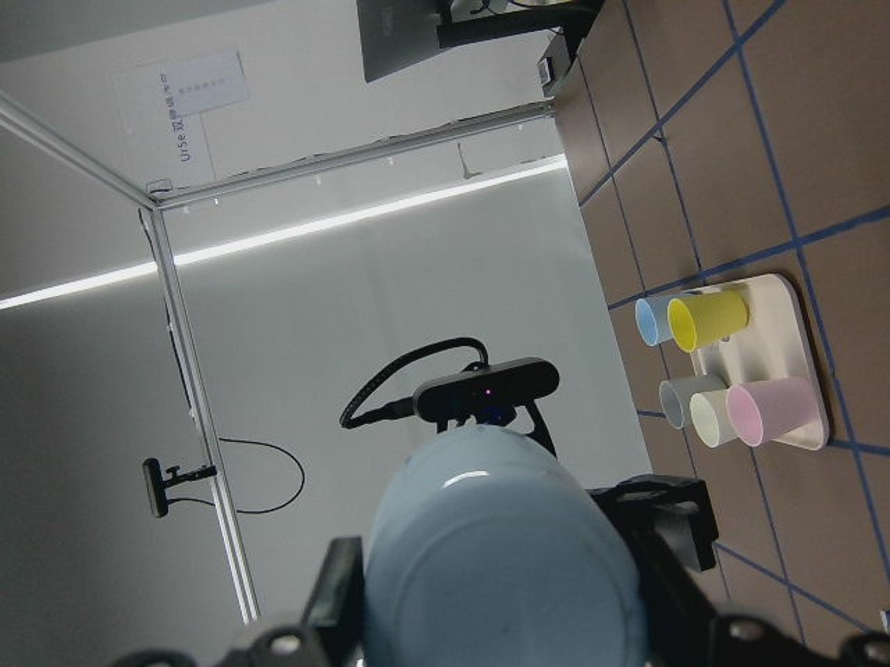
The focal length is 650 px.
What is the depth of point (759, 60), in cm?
70.9
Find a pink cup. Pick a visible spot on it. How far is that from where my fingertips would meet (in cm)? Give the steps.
Where the fingertips would meet: pixel (495, 566), depth ≈ 16.0 cm
Pink cup: pixel (768, 409), depth ≈ 74.9 cm
Forward = object depth − fingertip depth = 74.9 − 16.0 = 58.9 cm
Right of the fingertips ≈ 35.9 cm
Down from the fingertips ≈ 3.0 cm
Total distance = √(forward² + right² + down²) = √(58.9² + 35.9² + 3.0²) = 69.0 cm
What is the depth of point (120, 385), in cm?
228.6
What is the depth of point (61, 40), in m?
2.527
